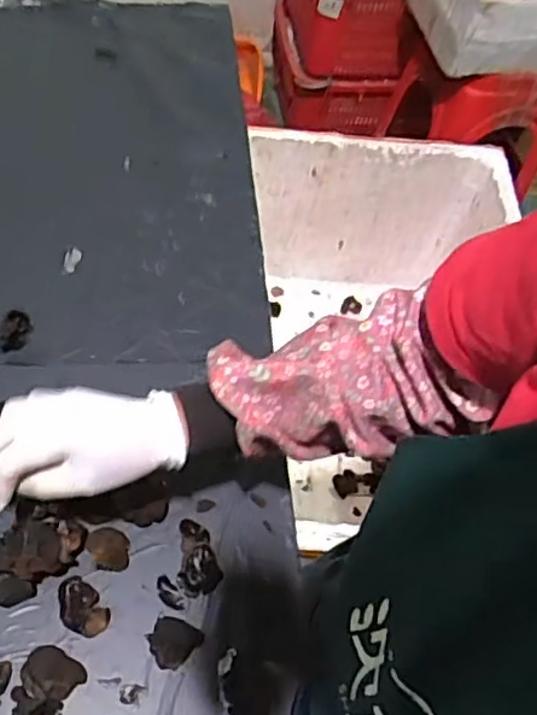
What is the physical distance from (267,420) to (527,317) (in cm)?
17.8

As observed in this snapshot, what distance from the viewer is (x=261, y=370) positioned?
1.476 feet

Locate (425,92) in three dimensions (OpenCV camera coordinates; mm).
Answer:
(349, -611, 1700)

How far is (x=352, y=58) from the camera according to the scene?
69.63 inches

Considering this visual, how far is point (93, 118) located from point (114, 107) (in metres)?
0.03

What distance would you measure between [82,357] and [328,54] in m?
1.40

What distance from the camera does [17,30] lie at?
2.797ft

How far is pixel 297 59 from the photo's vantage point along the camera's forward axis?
1.89m

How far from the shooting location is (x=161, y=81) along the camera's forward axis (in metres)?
0.84

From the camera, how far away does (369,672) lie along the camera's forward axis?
0.34 m

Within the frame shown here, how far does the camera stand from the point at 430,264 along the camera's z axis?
4.210ft

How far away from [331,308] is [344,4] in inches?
31.48

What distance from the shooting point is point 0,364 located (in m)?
0.60

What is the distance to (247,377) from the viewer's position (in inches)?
17.65

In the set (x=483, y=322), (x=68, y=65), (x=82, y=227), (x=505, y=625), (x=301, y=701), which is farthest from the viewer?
(x=68, y=65)

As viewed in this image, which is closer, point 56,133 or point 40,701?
point 40,701

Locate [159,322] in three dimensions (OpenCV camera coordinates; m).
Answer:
(-0.107, -0.032, 0.648)

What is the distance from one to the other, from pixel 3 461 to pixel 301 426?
20.4cm

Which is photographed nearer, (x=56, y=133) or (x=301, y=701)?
(x=301, y=701)

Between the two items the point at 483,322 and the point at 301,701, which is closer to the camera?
the point at 483,322

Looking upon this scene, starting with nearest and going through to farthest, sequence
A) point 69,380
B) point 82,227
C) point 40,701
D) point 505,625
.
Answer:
point 505,625 → point 40,701 → point 69,380 → point 82,227

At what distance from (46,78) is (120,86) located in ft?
0.28

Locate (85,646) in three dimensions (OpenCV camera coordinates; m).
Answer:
(-0.137, 0.216, 0.483)
